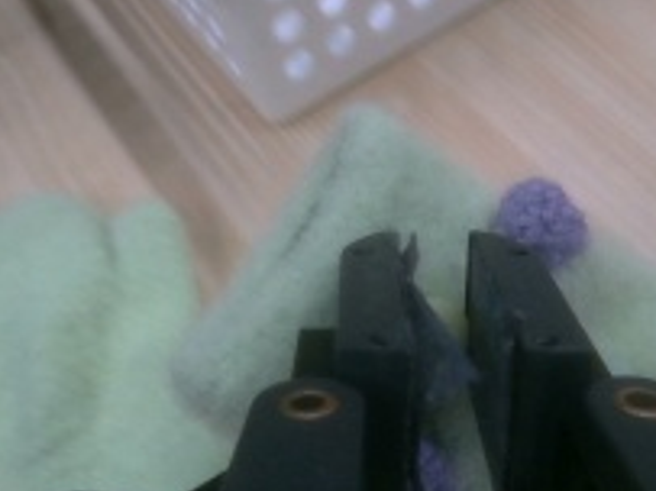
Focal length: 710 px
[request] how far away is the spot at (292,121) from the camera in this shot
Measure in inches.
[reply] About 8.9 in.
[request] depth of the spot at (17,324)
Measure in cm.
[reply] 19.1 cm.
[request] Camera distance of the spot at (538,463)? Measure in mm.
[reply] Somewhere near 72 mm.
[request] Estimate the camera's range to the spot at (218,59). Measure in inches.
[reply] Roughly 9.2 in.
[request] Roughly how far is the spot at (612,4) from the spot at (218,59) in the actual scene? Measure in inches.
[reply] Somewhere around 5.2 in.
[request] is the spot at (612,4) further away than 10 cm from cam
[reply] yes
